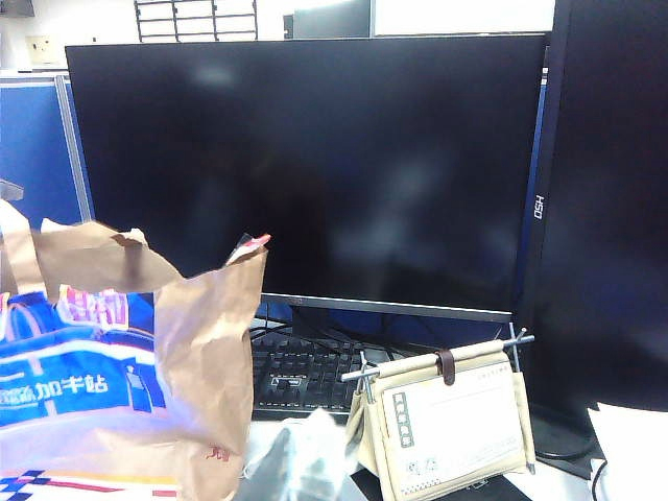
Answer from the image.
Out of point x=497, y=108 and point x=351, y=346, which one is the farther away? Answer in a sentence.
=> Depth comparison of point x=497, y=108 and point x=351, y=346: the farther is point x=351, y=346.
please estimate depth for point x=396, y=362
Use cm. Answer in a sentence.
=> By my estimate, point x=396, y=362 is 53.8 cm from the camera.
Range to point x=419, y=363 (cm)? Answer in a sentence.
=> Point x=419, y=363 is at a depth of 54.3 cm.
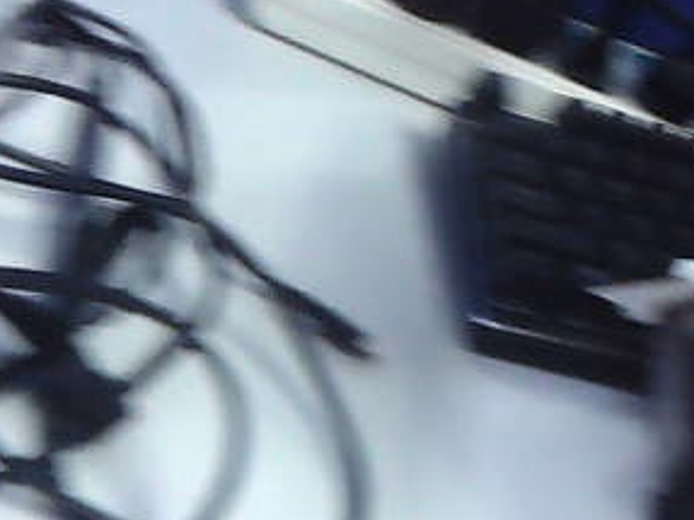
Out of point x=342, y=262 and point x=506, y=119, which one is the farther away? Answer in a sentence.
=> Depth comparison of point x=342, y=262 and point x=506, y=119: the farther is point x=506, y=119.
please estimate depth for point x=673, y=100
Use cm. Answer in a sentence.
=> By my estimate, point x=673, y=100 is 50.8 cm from the camera.
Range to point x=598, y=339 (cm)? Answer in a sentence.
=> Point x=598, y=339 is at a depth of 35.9 cm.
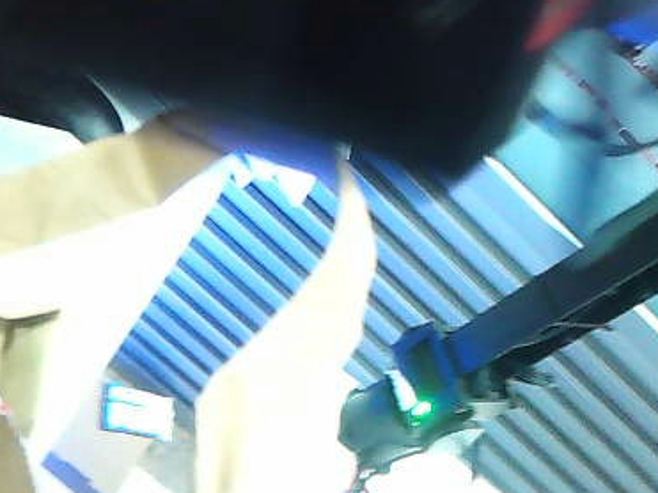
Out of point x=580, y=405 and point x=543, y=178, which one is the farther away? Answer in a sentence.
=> Depth comparison of point x=580, y=405 and point x=543, y=178: the farther is point x=580, y=405.
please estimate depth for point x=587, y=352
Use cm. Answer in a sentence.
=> By my estimate, point x=587, y=352 is 119.6 cm from the camera.
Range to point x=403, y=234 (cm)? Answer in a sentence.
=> Point x=403, y=234 is at a depth of 113.9 cm.
